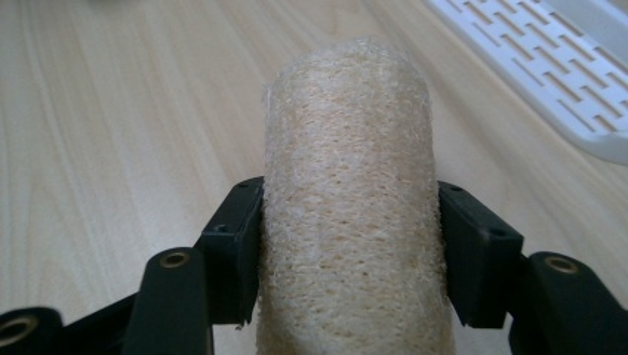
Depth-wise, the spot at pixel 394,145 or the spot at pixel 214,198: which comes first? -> spot at pixel 394,145
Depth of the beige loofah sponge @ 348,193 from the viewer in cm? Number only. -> 6.0
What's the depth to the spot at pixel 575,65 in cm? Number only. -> 16.7
